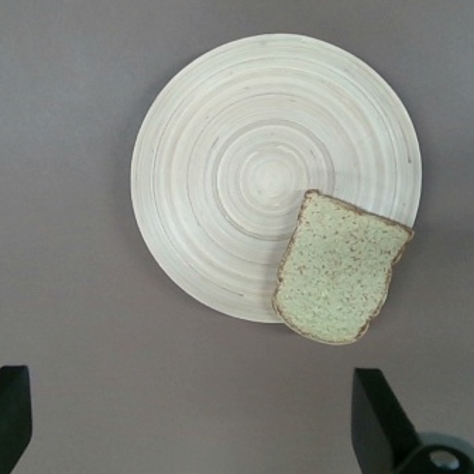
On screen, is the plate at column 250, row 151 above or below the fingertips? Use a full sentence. The plate at column 250, row 151 appears above the fingertips in the photo.
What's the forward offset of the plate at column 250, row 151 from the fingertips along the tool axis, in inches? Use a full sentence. For the fingertips to be even with the plate at column 250, row 151, the arm must advance 17.3 in.
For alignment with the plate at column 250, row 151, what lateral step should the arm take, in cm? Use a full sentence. Lining my fingers up with the plate at column 250, row 151 takes a sideways move of 3.6 cm right.
